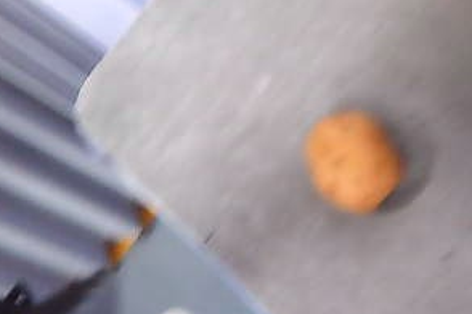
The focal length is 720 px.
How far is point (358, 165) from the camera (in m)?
0.51
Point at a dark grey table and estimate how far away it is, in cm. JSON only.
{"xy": [292, 5], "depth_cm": 70.5}
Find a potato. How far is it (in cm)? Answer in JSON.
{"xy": [355, 161], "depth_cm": 51.3}
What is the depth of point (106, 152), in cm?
75.5
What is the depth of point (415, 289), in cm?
49.7
